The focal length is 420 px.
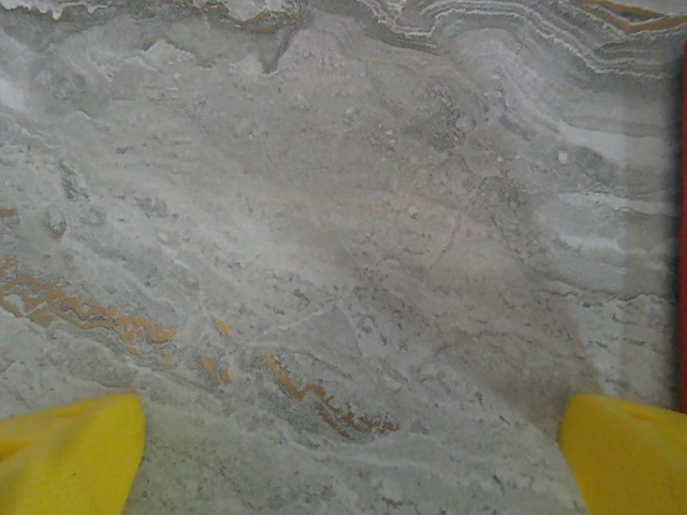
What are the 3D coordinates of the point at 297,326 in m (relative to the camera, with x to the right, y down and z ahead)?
(-0.012, 0.016, 0.096)

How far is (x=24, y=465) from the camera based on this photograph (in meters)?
0.06

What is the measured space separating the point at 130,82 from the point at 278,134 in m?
0.04

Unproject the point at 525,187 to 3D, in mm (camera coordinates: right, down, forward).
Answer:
(41, -17, 98)

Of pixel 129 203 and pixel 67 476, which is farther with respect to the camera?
pixel 129 203

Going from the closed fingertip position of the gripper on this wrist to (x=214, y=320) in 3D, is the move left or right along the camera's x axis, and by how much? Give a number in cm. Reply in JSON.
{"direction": "left", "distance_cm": 3.2}

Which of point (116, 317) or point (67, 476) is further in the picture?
point (116, 317)

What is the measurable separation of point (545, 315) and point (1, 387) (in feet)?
0.41

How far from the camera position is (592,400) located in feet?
0.27

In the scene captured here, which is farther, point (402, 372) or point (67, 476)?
point (402, 372)

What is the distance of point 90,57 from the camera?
10.3 centimetres

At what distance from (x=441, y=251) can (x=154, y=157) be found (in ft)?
0.24

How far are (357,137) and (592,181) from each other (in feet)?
0.18

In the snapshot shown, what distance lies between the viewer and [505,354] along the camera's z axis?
0.309 ft

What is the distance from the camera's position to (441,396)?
0.308ft

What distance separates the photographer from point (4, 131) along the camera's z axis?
102 millimetres

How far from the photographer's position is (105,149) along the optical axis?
101mm

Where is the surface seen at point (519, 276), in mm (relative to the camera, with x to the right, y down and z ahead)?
(39, 4, 96)

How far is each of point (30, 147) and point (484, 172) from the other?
110 mm

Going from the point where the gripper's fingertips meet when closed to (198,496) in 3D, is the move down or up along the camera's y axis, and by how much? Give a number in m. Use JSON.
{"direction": "down", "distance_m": 0.018}

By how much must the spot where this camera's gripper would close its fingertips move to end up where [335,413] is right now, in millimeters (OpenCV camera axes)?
(-4, 0, 1)

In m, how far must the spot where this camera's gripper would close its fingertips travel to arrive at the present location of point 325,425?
0.007

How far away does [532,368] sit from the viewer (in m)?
0.09

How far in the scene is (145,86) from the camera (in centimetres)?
10.2

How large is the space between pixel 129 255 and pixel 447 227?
0.07m
